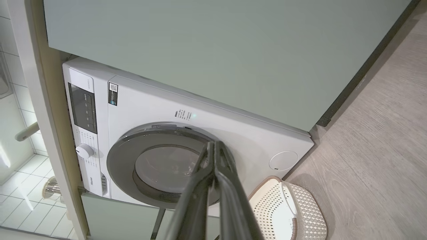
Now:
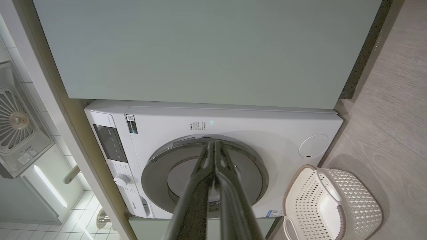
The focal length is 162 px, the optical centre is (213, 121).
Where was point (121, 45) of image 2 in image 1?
[127, 8]
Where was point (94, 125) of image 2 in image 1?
[69, 84]
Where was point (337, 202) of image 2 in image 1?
[293, 215]
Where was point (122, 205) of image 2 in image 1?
[77, 177]
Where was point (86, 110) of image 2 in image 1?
[64, 65]
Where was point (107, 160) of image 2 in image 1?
[74, 125]
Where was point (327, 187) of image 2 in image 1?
[287, 199]
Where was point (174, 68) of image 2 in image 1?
[176, 49]
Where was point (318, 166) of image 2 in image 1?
[282, 179]
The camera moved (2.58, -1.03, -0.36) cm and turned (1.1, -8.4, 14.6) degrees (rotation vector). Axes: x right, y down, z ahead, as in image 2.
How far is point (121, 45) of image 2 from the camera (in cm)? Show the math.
In image 1: (127, 8)
Lens distortion: too large to triangulate
Estimated depth ≈ 38.1 cm
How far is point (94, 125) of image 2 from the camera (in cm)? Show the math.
In image 1: (69, 84)
Lens distortion: too large to triangulate
Estimated depth ≈ 50.7 cm
